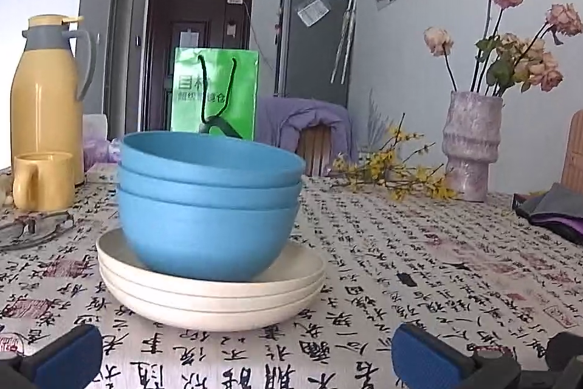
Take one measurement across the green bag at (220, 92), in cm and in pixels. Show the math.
Real size: about 17.4 cm
Endpoints: (172, 90), (257, 95)
Size in pixels = sqrt((257 - 172)^2 + (95 - 90)^2) = 85 px
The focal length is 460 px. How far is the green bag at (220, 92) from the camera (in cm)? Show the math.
Distance from the camera = focal length * real size / size in pixels = 460 * 17.4 / 85 = 94.2 cm
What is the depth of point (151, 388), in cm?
29.1
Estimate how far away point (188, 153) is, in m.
0.418
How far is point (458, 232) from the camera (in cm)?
66.7
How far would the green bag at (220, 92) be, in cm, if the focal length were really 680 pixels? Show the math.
Distance from the camera = focal length * real size / size in pixels = 680 * 17.4 / 85 = 139.2 cm
